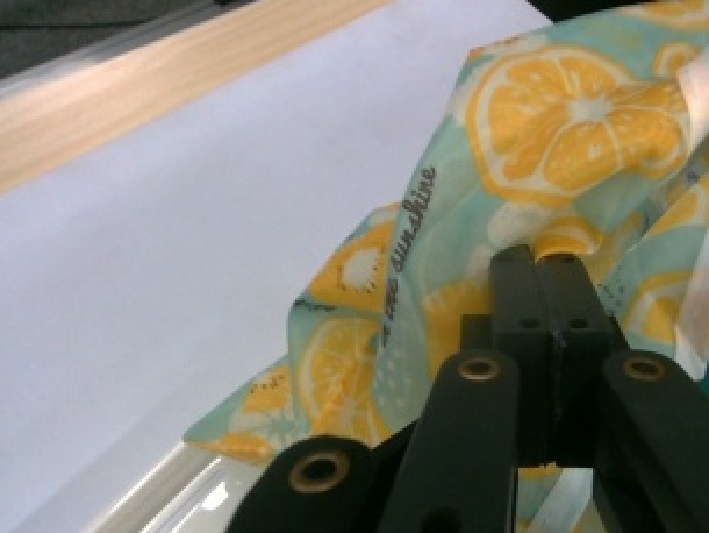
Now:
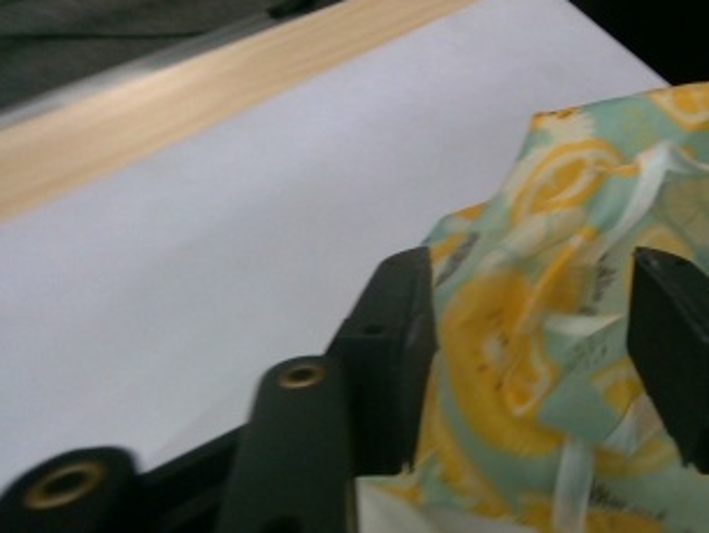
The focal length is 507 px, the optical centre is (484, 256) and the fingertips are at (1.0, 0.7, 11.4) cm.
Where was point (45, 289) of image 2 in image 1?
out of view
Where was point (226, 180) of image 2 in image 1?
[159, 181]
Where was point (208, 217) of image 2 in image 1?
[141, 220]
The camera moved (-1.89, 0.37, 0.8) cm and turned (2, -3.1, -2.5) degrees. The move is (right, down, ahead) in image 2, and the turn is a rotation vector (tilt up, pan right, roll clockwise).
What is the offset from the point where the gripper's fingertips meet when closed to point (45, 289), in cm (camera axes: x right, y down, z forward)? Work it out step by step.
Same point in image 1: out of view, so can't triangulate
Estimated depth ≈ 24.8 cm
Right of the camera ≈ -21.7 cm
Down from the camera ≈ 1.6 cm
From the fingertips = (right, down, depth) - fingertips = (-21.7, 1.6, 24.8) - (1.0, 0.7, 11.4) = (-22.7, 0.9, 13.4) cm
Between the fingers? no
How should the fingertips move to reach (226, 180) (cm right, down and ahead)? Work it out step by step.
Same point in image 1: (159, 181)
Lens distortion: small, but the parallax is too slight for a reliable depth
Estimated depth ≈ 30.2 cm
Right of the camera ≈ -15.5 cm
Down from the camera ≈ -4.6 cm
From the fingertips = (right, down, depth) - fingertips = (-15.5, -4.6, 30.2) - (1.0, 0.7, 11.4) = (-16.5, -5.3, 18.8) cm
Between the fingers? no
